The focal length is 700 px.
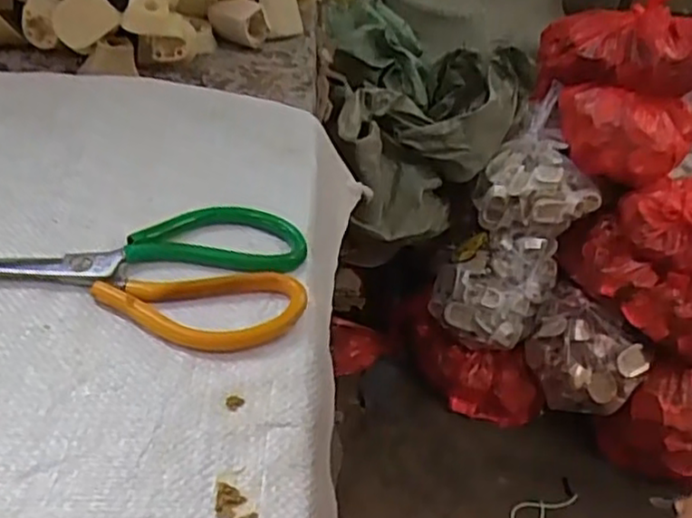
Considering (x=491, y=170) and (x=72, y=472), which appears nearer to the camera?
(x=72, y=472)

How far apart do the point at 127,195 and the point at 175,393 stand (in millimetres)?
159

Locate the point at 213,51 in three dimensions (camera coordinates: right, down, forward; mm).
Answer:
(-114, -178, 600)

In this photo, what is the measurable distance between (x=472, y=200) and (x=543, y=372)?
0.320 metres

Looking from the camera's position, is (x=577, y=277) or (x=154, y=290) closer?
(x=154, y=290)

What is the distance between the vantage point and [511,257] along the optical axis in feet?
3.852

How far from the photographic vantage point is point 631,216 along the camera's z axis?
1103 millimetres

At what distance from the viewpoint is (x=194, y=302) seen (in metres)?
0.374

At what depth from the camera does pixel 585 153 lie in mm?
1154

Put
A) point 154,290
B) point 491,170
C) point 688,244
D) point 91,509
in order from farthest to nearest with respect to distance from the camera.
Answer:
point 491,170, point 688,244, point 154,290, point 91,509

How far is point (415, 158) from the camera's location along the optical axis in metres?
1.150

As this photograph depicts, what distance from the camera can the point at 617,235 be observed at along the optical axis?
1.143m

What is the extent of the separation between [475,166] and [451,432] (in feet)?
1.487

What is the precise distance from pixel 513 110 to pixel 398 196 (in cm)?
27.6

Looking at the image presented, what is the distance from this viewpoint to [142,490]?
0.292 metres

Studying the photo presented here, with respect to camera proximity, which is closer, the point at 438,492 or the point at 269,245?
the point at 269,245

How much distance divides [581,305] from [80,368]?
986mm

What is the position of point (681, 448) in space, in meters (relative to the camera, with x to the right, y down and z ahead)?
(0.545, 0.308, 1.138)

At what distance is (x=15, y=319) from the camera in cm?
35.4

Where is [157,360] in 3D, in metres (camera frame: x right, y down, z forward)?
(-0.092, 0.050, 0.343)

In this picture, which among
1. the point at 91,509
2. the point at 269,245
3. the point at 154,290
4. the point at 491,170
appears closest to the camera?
the point at 91,509

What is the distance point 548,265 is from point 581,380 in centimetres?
20.0

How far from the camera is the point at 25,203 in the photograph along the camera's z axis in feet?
1.399
